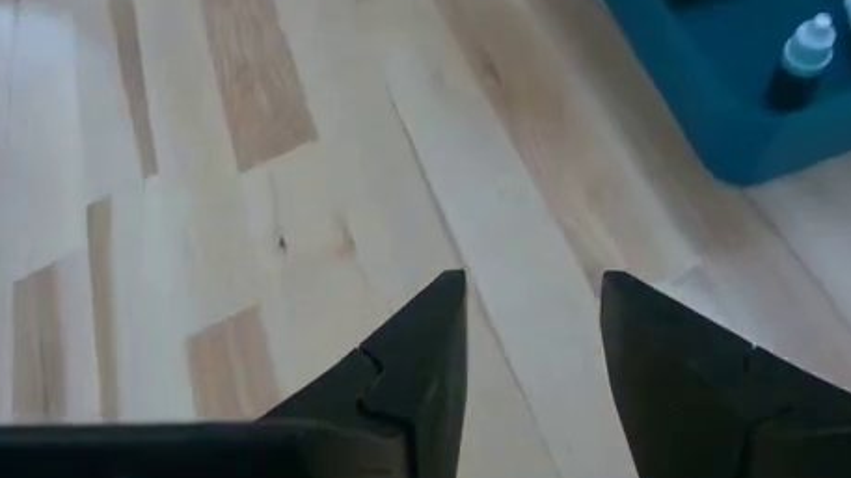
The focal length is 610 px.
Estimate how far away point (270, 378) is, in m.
0.262
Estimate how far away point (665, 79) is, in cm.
27.0
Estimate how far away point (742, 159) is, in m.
0.240
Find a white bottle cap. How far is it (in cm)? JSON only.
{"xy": [807, 54], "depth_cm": 24.1}
